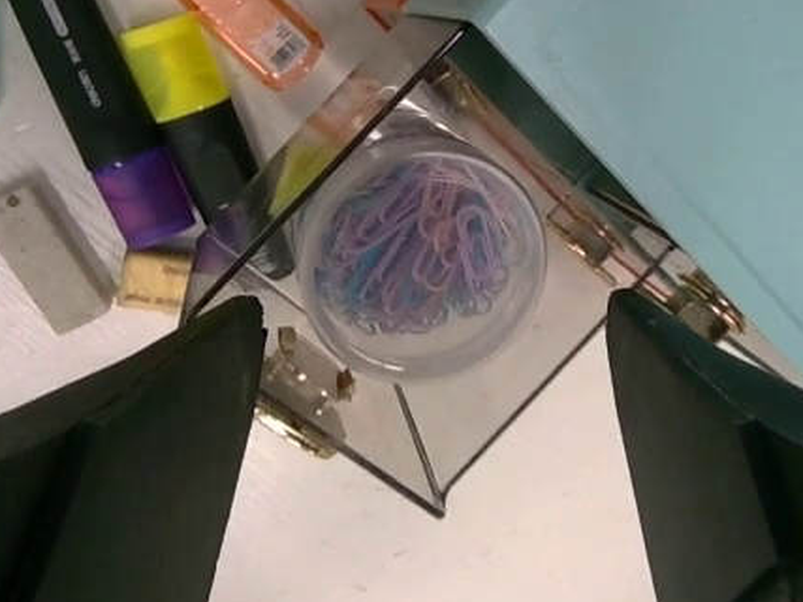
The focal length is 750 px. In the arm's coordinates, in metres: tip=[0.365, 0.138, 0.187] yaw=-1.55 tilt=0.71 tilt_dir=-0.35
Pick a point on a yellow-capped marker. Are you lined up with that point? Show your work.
Yellow-capped marker: pixel (196, 115)
Where the gripper would land, going straight down: (329, 177)
Error right in the picture: about -0.047 m
Error up in the picture: about 0.029 m
Picture right, in the arm's axes = (cos(yaw), sin(yaw)) = (cos(-1.55), sin(-1.55)) = (0.021, -1.000)
Picture up, in the arm's axes = (-sin(yaw), cos(yaw)) = (1.000, 0.021)
Move = error right * picture right + error up * picture up = -0.047 * (0.021, -1.000) + 0.029 * (1.000, 0.021) = (0.028, 0.048) m
Goal = tip + move = (0.365, 0.138) + (0.028, 0.048) = (0.393, 0.186) m
Length of the move = sqrt(0.028^2 + 0.048^2) = 0.056 m
Lined up (within 0.02 m)? 0.056 >= 0.02, so no
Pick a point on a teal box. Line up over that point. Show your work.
Teal box: pixel (796, 19)
Where the gripper would land, going straight down: (329, 177)
Error right in the picture: about 0.087 m
Error up in the picture: about 0.056 m
Picture right, in the arm's axes = (cos(yaw), sin(yaw)) = (cos(-1.55), sin(-1.55)) = (0.021, -1.000)
Picture up, in the arm's axes = (-sin(yaw), cos(yaw)) = (1.000, 0.021)
Move = error right * picture right + error up * picture up = 0.087 * (0.021, -1.000) + 0.056 * (1.000, 0.021) = (0.058, -0.086) m
Goal = tip + move = (0.365, 0.138) + (0.058, -0.086) = (0.423, 0.052) m
Length of the move = sqrt(0.058^2 + (-0.086)^2) = 0.104 m
Lined up before moving (within 0.02 m)? 0.104 >= 0.02, so no
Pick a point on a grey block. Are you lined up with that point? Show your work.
Grey block: pixel (40, 253)
Where the gripper would land, going straight down: (329, 177)
Error right in the picture: about -0.105 m
Error up in the picture: about -0.019 m
Picture right, in the arm's axes = (cos(yaw), sin(yaw)) = (cos(-1.55), sin(-1.55)) = (0.021, -1.000)
Picture up, in the arm's axes = (-sin(yaw), cos(yaw)) = (1.000, 0.021)
Move = error right * picture right + error up * picture up = -0.105 * (0.021, -1.000) + (-0.019) * (1.000, 0.021) = (-0.021, 0.105) m
Goal = tip + move = (0.365, 0.138) + (-0.021, 0.105) = (0.344, 0.243) m
Length of the move = sqrt((-0.021)^2 + 0.105^2) = 0.107 m
Lined up (within 0.02 m)? 0.107 >= 0.02, so no
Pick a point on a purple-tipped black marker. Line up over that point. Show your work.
Purple-tipped black marker: pixel (91, 95)
Where the gripper would land, going straight down: (329, 177)
Error right in the picture: about -0.081 m
Error up in the picture: about 0.037 m
Picture right, in the arm's axes = (cos(yaw), sin(yaw)) = (cos(-1.55), sin(-1.55)) = (0.021, -1.000)
Picture up, in the arm's axes = (-sin(yaw), cos(yaw)) = (1.000, 0.021)
Move = error right * picture right + error up * picture up = -0.081 * (0.021, -1.000) + 0.037 * (1.000, 0.021) = (0.035, 0.082) m
Goal = tip + move = (0.365, 0.138) + (0.035, 0.082) = (0.400, 0.220) m
Length of the move = sqrt(0.035^2 + 0.082^2) = 0.089 m
Lined up before moving (within 0.02 m)? 0.089 >= 0.02, so no
